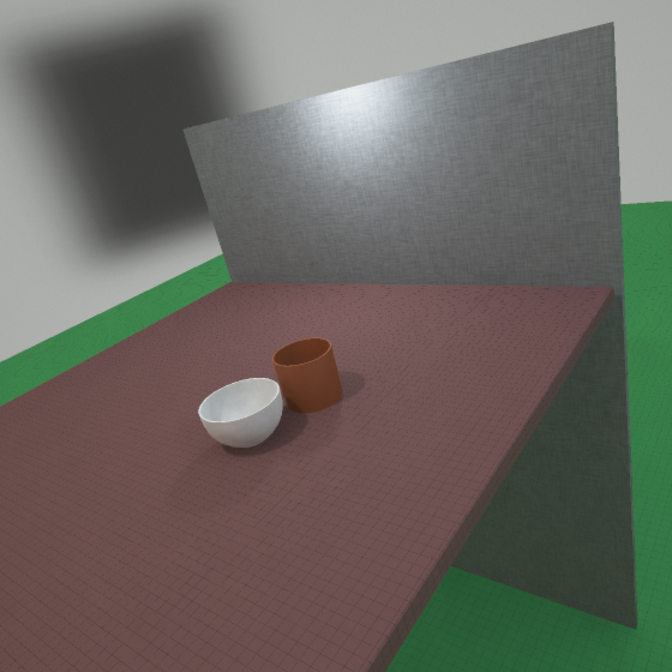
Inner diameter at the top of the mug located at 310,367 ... 0.095 m
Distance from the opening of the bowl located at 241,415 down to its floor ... 0.063 m
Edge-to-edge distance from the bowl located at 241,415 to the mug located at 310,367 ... 0.017 m
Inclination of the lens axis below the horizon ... 23°
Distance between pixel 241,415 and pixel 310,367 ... 0.145 m
